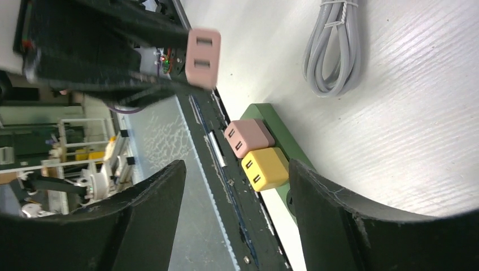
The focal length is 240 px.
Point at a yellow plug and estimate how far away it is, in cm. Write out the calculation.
Pixel: (265, 163)
Endpoints: (261, 149), (270, 188)
Span in pixels = √((270 − 261)² + (188 − 149)²) = 40 px
Real span ≈ 4.2 cm
Depth = focal length × real span ÷ span in pixels = 240 × 4.2 ÷ 40 = 25.2 cm
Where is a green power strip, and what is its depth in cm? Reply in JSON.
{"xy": [260, 111], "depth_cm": 30.9}
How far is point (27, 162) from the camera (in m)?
4.050
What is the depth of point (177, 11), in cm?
50.6
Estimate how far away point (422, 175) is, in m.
0.205
